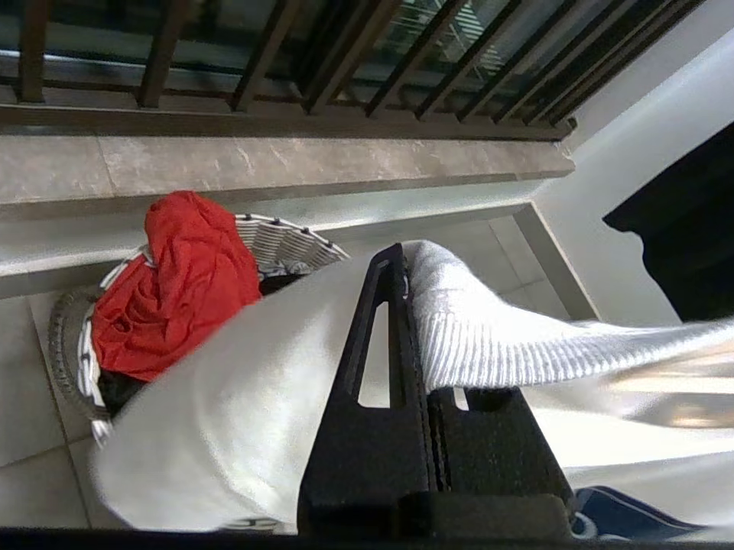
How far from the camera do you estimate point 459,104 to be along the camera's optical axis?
101.8 cm

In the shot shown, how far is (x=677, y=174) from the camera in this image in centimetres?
114.5

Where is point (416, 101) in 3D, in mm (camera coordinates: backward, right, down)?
(-931, 92, -324)

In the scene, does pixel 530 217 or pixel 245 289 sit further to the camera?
pixel 530 217

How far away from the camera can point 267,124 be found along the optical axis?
2.496 feet

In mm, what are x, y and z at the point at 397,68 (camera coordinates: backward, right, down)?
(-813, 50, -336)

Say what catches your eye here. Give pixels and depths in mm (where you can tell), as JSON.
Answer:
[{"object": "fabric", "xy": [488, 344]}, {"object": "stone ledge", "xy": [182, 169], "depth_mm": 690}, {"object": "red cloth", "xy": [182, 289], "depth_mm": 518}, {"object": "laundry basket", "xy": [289, 245], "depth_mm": 698}]

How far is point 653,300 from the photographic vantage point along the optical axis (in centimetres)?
138.4

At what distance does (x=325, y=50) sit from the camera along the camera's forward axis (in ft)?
2.443

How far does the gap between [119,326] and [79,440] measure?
11.65 inches

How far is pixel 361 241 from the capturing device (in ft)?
3.792

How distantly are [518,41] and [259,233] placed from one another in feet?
1.981

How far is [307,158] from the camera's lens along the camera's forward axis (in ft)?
2.710

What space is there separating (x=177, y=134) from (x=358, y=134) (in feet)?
1.063

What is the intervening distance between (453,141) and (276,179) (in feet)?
1.574

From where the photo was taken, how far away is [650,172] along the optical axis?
1.284 meters

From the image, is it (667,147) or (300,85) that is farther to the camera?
(667,147)

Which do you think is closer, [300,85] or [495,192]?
[300,85]
